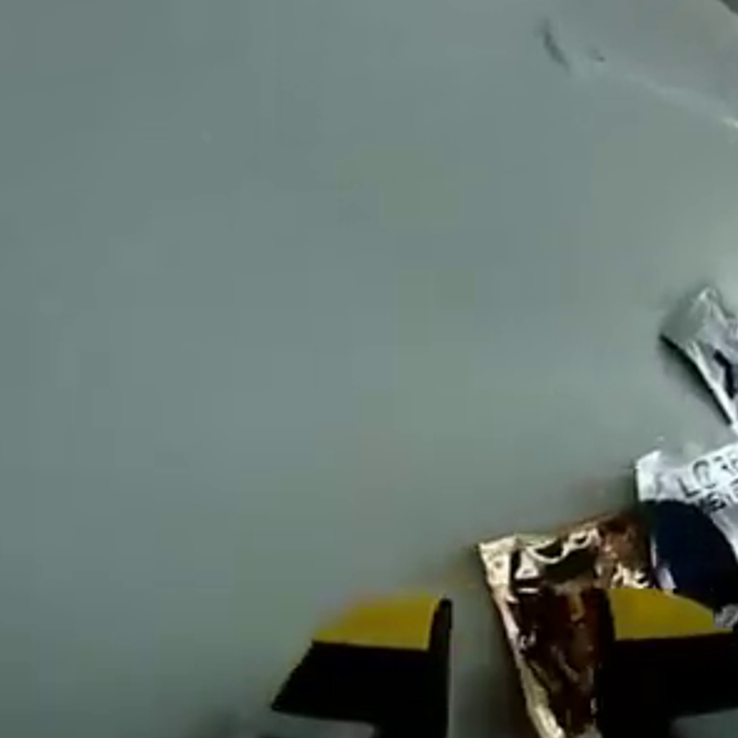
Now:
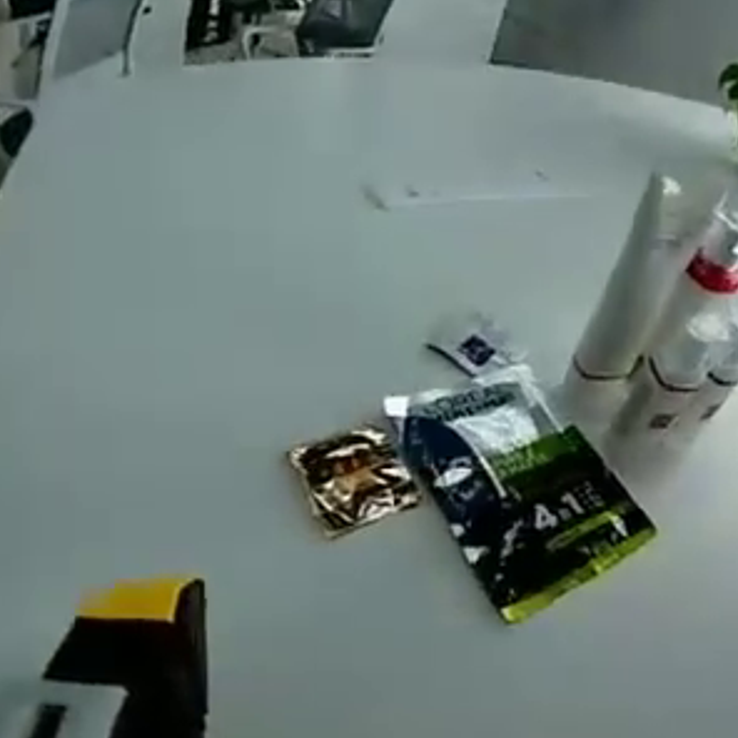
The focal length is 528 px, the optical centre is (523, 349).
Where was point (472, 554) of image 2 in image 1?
out of view
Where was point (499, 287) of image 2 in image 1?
[733, 255]
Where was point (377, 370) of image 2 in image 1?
[601, 375]
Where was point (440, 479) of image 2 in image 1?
hidden
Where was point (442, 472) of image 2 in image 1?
hidden
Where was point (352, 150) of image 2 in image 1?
out of view
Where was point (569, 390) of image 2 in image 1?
out of view
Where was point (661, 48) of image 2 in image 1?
out of view
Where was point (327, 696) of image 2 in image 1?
out of view
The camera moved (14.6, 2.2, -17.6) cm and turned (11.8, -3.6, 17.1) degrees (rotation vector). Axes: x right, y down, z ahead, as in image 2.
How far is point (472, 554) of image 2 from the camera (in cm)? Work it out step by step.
Match in image 1: out of view, so can't triangulate
Depth by eye: about 27.4 cm
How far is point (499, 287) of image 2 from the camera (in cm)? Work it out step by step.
Match in image 1: (733, 255)
Lens distortion: too large to triangulate
Depth by eye: about 45.9 cm
